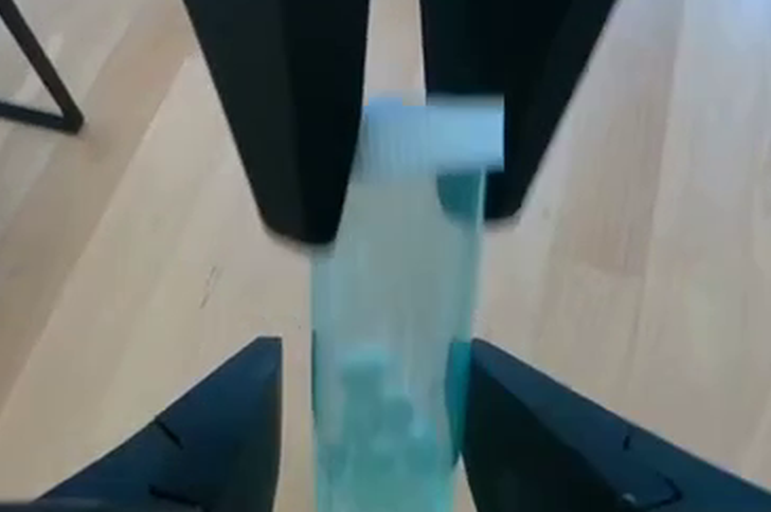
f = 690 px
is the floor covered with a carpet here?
no, the floor that's visible is bare light wood.
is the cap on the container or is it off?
it's on
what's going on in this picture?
dark gripper fingers are around a see-through teal bottle with a pale cap, above a light wood floor.
